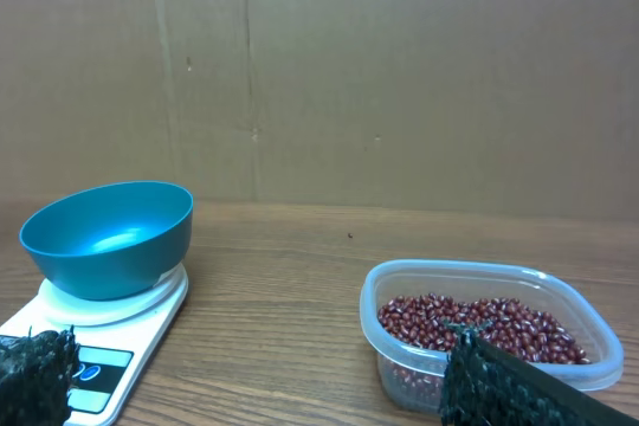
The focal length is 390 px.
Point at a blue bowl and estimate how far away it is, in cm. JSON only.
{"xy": [107, 238], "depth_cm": 45.2}
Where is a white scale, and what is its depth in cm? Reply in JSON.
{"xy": [120, 326], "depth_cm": 35.0}
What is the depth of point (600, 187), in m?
0.524
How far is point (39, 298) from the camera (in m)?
0.377
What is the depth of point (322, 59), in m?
0.544
